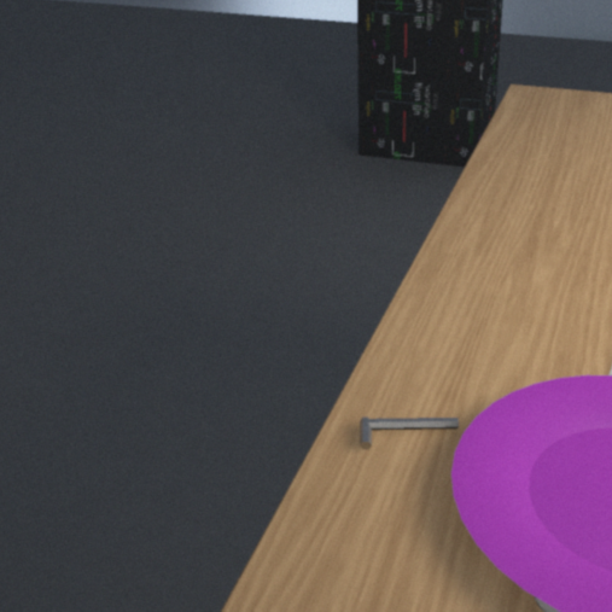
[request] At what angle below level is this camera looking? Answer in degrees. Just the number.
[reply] 31
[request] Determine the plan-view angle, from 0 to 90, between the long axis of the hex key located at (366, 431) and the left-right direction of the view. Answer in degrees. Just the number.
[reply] 2
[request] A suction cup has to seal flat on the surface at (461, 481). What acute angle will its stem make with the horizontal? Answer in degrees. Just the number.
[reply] 83
